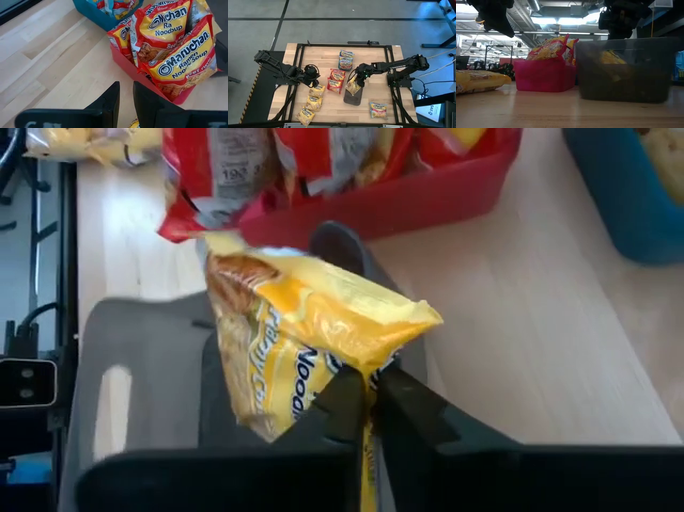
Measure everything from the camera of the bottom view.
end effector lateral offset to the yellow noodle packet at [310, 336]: Left: 1.9 cm.
